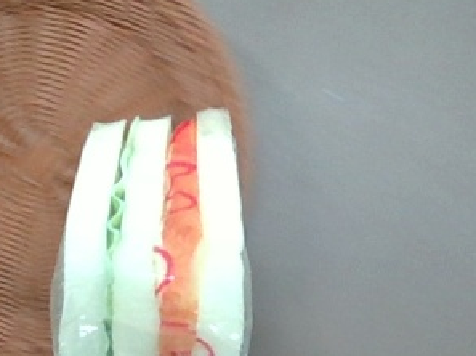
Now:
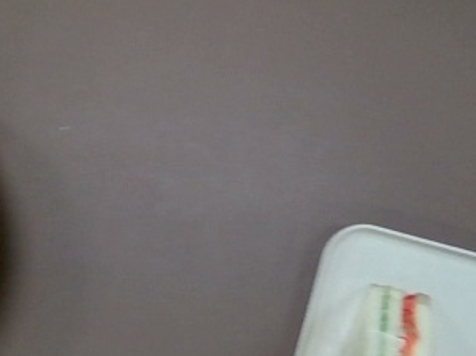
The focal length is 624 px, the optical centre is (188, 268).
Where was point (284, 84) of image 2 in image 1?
out of view
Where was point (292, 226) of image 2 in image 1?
out of view
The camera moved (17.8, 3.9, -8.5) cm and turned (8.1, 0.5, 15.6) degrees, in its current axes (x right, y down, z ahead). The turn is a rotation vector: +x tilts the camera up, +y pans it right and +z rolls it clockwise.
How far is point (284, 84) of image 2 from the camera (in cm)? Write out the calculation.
In image 1: out of view, so can't triangulate
Depth by eye ~ 52.1 cm
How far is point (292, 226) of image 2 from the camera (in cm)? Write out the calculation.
In image 1: out of view, so can't triangulate
Depth by eye ~ 51.9 cm
